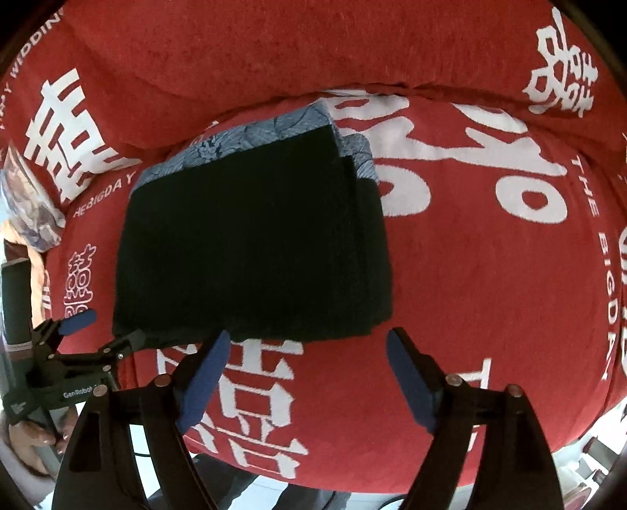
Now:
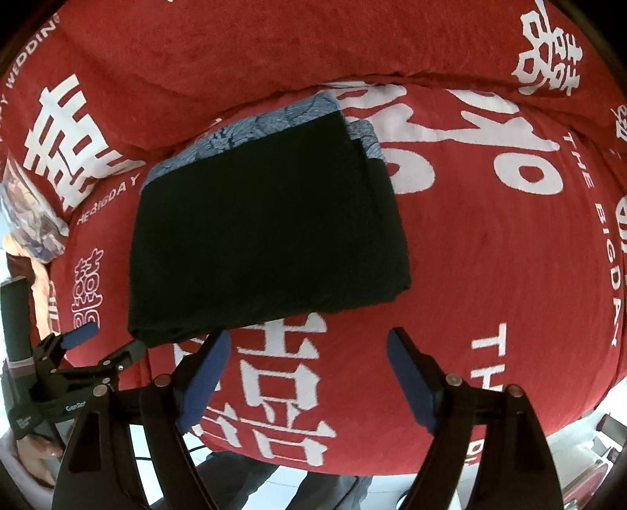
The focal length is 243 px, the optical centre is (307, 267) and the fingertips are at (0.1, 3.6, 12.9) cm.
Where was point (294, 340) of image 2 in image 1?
[270, 359]
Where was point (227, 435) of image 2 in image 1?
[204, 441]
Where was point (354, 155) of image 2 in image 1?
[342, 173]
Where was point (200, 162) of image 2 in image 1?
[187, 170]
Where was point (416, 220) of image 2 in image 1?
[406, 245]
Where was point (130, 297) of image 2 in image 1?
[116, 299]
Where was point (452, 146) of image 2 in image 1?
[452, 165]
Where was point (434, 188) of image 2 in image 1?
[428, 211]
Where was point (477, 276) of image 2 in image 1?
[466, 308]
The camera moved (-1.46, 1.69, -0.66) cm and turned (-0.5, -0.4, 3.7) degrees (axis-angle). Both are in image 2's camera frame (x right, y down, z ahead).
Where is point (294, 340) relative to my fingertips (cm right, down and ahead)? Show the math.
Match in image 1: (270, 359)
Lens distortion: too large to triangulate
Estimated depth ≈ 22.1 cm
Right of the camera ≈ -1.3 cm
Down from the camera ≈ 6.9 cm
From the fingertips = (right, down, depth) − fingertips = (-1.3, 6.9, 22.1) − (0.1, 3.6, 12.9) = (-1.4, 3.3, 9.2) cm
Between the fingers? no
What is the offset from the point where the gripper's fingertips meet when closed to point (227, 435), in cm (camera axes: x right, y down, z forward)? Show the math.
Match in image 1: (204, 441)
Lens distortion: too large to triangulate
Estimated depth ≈ 24.6 cm
Right of the camera ≈ -10.4 cm
Down from the camera ≈ 21.7 cm
From the fingertips = (right, down, depth) − fingertips = (-10.4, 21.7, 24.6) − (0.1, 3.6, 12.9) = (-10.5, 18.1, 11.7) cm
Between the fingers? no
